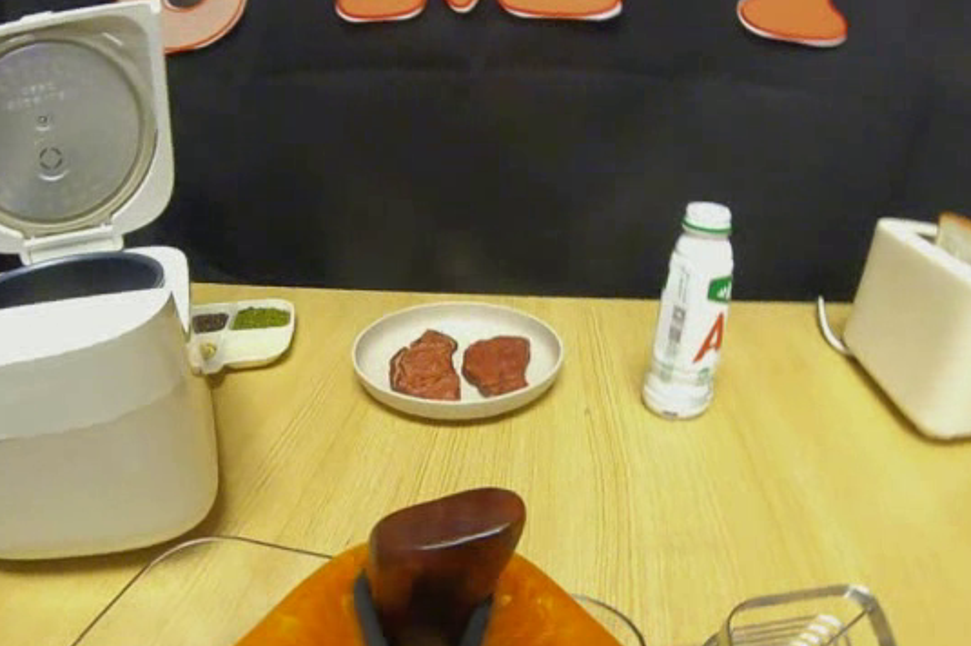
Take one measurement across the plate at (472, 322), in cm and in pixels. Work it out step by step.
Actual size ≈ 19.8 cm
Edges: (353, 361), (561, 361)
Size in pixels = 561 - 353 = 208 px
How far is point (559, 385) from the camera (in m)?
0.509
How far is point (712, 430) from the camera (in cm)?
41.5
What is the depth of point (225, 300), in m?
0.760
